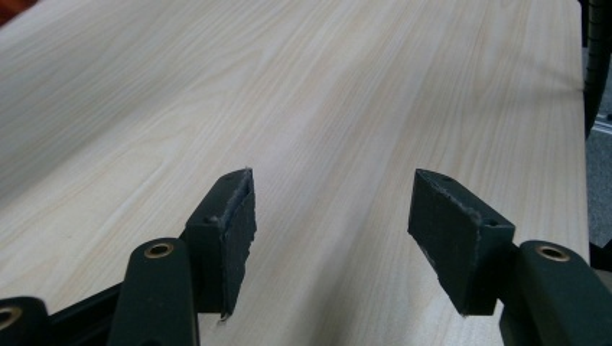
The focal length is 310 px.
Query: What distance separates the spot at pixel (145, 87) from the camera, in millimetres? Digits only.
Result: 234
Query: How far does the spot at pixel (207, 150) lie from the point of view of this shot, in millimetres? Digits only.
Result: 195
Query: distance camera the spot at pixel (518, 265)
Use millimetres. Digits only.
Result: 68
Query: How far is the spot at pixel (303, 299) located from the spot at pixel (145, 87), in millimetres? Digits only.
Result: 194
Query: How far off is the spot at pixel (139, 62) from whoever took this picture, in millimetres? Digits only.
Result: 251
